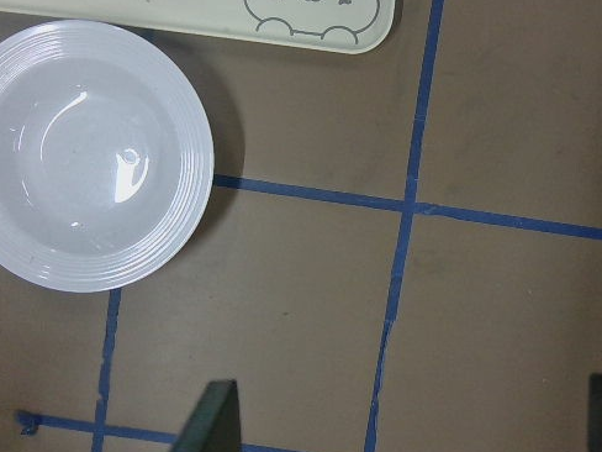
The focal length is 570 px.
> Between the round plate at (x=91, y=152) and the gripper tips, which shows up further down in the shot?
The gripper tips
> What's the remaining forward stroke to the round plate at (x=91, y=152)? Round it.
Approx. 0.34 metres
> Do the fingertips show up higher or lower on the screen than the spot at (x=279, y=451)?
Higher
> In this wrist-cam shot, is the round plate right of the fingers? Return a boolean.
False
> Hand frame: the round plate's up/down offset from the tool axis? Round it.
0.05 metres up
